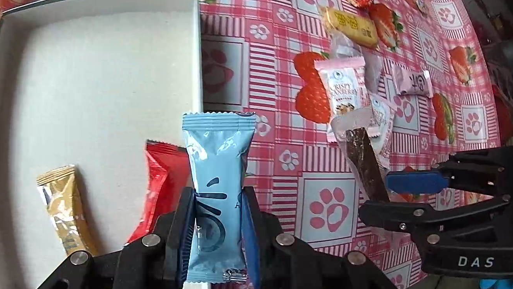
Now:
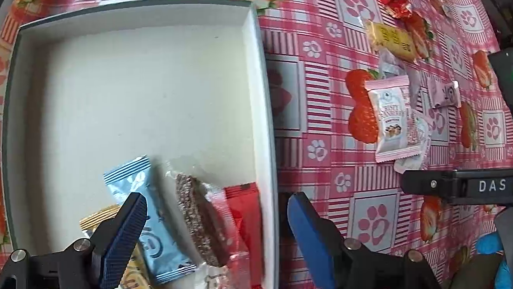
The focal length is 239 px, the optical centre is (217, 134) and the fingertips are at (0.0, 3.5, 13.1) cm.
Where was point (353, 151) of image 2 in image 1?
[301, 130]
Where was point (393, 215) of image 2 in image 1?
[353, 201]
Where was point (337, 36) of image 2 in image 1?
[288, 20]
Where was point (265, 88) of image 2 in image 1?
[199, 64]
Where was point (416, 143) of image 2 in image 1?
[374, 124]
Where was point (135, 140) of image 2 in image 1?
[90, 113]
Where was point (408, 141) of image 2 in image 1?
[363, 121]
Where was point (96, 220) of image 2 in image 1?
[50, 178]
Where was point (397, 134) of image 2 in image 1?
[350, 113]
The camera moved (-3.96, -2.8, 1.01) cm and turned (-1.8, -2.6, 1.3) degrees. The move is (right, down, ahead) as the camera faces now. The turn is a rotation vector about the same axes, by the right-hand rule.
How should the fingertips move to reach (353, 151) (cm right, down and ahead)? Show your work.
In image 1: (301, 130)
Lens distortion: too large to triangulate
Estimated depth ≈ 19.3 cm
Right of the camera ≈ 12.5 cm
Down from the camera ≈ 1.6 cm
Offset = (right, down, depth) - fingertips = (12.5, 1.6, 19.3) - (0.0, 3.5, 13.1) = (12.5, -1.9, 6.2) cm
If I closed now, would that point be between the fingertips? no
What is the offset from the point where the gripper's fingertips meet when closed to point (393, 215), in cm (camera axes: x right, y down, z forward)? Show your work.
In image 1: (353, 201)
Lens distortion: too large to triangulate
Estimated depth ≈ 19.2 cm
Right of the camera ≈ 18.7 cm
Down from the camera ≈ 8.5 cm
Offset = (right, down, depth) - fingertips = (18.7, 8.5, 19.2) - (0.0, 3.5, 13.1) = (18.7, 5.0, 6.1) cm
If I closed now, would that point be between the fingertips? no
